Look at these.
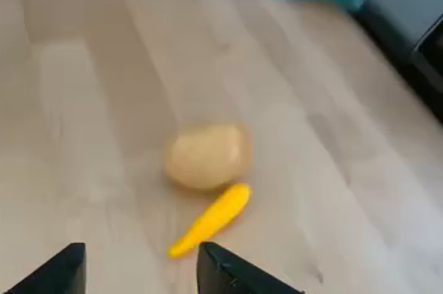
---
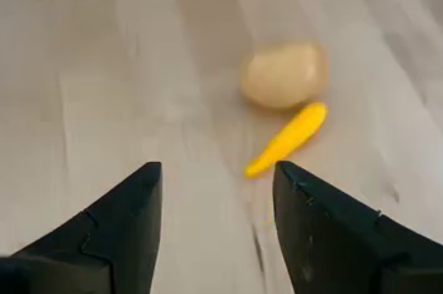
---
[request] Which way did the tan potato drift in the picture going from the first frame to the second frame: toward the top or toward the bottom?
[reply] toward the top
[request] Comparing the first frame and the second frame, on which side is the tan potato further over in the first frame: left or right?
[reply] left
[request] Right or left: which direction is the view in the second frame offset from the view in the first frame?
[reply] left
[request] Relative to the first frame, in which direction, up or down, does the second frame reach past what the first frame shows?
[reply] down
